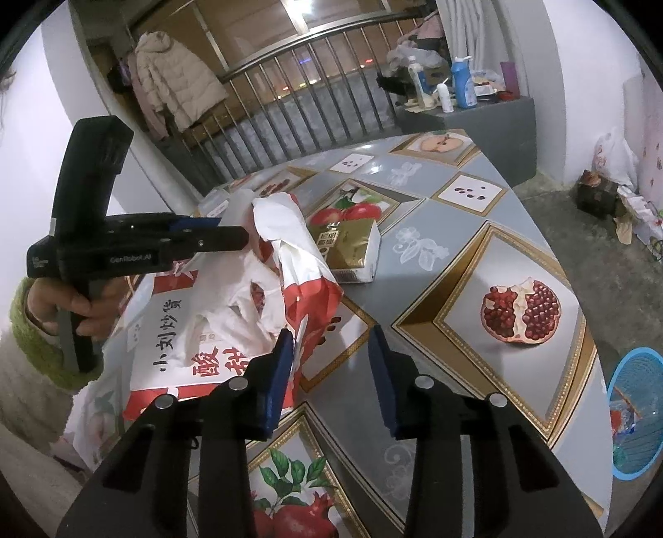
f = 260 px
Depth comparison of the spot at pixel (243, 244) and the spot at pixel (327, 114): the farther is the spot at pixel (327, 114).
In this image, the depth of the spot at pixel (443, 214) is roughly 22.3 cm.
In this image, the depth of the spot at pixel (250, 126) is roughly 199.6 cm.
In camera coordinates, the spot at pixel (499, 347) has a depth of 12.5 cm.
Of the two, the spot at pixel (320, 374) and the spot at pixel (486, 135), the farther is the spot at pixel (486, 135).
